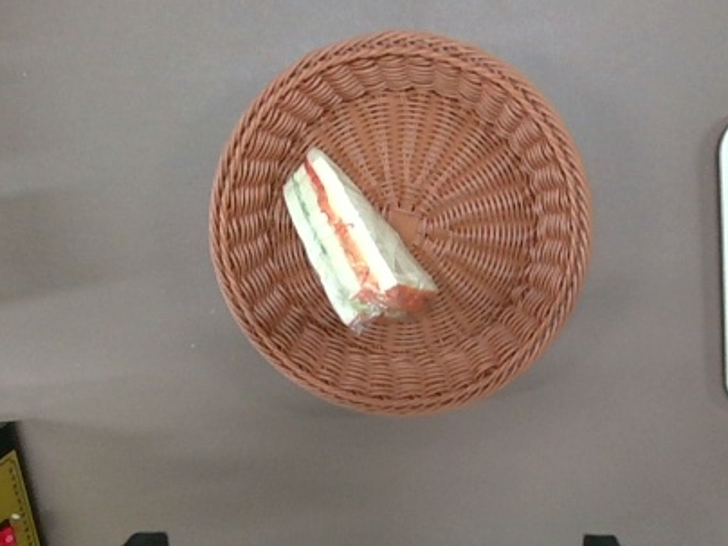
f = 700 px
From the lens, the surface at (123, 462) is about 0.645 m away.
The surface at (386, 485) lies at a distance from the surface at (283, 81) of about 0.358 m.
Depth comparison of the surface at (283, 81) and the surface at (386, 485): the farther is the surface at (386, 485).
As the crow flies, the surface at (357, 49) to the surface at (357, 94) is 0.050 m.
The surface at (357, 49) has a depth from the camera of 0.516 m.
